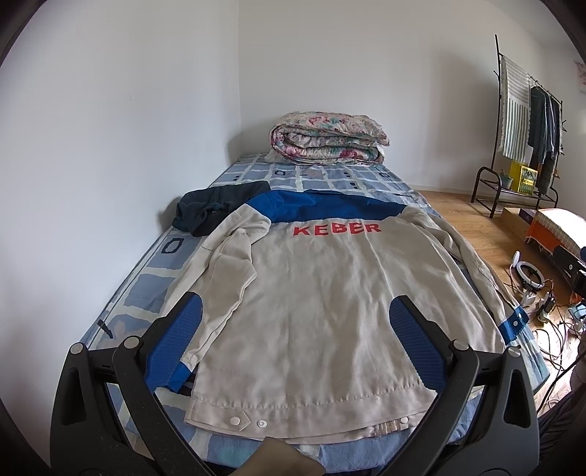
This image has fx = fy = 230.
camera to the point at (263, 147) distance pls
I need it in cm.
Roughly 177.9 centimetres from the viewpoint.
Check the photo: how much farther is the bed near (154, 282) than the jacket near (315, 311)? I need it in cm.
It's 6.9 centimetres deeper.
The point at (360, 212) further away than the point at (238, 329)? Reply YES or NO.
YES
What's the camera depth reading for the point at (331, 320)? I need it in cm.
It's 38.8 centimetres away.
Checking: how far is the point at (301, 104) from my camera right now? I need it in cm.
159.5 centimetres or so.
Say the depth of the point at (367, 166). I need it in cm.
Roughly 136.4 centimetres.
